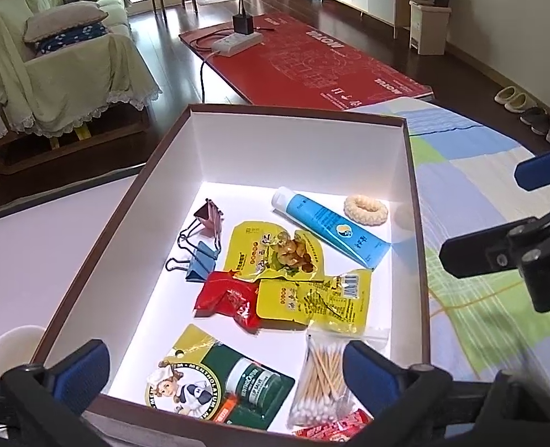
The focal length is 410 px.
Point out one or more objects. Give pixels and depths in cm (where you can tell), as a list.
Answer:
- blue tube (330, 225): 44.6 cm
- beige ring (366, 210)
- brown box (289, 148): 47.4 cm
- red packet (228, 296): 37.4 cm
- green lip-balm card (228, 388): 31.0 cm

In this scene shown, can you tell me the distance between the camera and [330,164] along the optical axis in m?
0.478

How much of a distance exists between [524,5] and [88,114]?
2.653 metres

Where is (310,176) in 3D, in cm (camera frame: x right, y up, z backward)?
(4.3, 5.7, -49.5)

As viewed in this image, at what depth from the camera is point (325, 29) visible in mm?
3250

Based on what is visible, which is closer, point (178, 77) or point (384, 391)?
point (384, 391)

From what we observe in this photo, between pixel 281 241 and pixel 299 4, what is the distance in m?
4.187

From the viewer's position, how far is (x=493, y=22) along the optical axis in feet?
7.498

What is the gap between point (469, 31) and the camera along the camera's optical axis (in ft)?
8.348

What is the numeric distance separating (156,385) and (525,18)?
110.23 inches

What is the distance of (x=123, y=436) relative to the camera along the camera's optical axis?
0.266m

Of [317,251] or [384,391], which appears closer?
[384,391]

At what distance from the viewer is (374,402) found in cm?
11.3

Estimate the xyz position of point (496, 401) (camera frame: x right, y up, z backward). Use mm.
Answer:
(51, -38, -76)

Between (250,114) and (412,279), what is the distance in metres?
0.257

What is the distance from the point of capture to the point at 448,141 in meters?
0.598

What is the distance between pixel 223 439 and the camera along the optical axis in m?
0.213

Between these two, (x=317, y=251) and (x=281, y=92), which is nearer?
(x=317, y=251)
